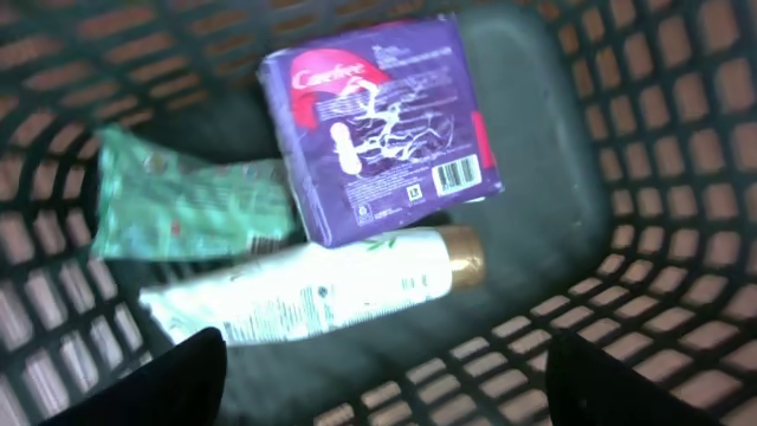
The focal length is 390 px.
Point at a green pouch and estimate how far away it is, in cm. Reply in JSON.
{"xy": [191, 206], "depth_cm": 23.7}
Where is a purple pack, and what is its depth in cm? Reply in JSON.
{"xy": [379, 124], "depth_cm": 22.4}
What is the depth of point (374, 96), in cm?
22.2
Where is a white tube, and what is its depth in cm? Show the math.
Position in the image: (308, 289)
Edge pixels: (165, 330), (479, 242)
Size in the image = √((479 − 165)² + (330 − 242)²) = 326 px
True size ≈ 21.2 cm
Distance = focal length × true size / size in the image = 390 × 21.2 / 326 = 25.4 cm
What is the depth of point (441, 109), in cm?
23.4
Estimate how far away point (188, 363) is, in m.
0.078
